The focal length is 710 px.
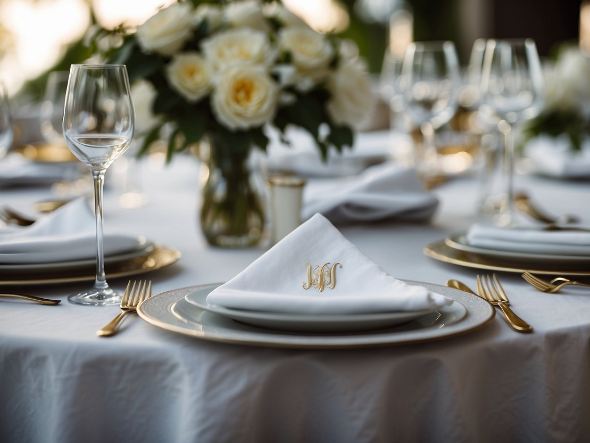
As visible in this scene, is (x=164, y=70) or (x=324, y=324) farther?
(x=164, y=70)

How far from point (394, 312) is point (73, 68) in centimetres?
53

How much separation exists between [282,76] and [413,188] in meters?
0.46

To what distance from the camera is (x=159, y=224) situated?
158 centimetres

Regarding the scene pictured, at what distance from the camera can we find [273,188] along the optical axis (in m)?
1.28

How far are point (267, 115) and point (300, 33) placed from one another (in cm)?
18

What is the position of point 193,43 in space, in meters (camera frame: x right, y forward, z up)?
(-0.19, 1.36, 0.34)

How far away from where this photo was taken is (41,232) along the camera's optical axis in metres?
1.18

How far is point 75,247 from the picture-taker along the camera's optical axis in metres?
1.08

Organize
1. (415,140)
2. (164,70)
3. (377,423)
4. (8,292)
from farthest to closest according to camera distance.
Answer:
(415,140) > (164,70) > (8,292) > (377,423)

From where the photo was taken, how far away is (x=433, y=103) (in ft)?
5.45

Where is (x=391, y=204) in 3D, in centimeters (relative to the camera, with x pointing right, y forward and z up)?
(20, 150, 4)

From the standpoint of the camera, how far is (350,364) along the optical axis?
733mm

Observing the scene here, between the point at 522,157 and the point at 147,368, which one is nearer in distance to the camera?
the point at 147,368

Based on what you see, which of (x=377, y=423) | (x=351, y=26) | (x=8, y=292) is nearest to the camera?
(x=377, y=423)

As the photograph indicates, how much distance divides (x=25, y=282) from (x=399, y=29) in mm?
8321

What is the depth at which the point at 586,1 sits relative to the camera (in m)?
9.24

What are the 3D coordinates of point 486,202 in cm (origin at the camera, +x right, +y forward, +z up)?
(47, 175, 5)

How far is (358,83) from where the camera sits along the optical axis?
1.41 metres

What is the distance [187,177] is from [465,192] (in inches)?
35.5

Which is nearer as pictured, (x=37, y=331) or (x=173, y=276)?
(x=37, y=331)

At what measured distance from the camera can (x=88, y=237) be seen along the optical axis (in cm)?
109
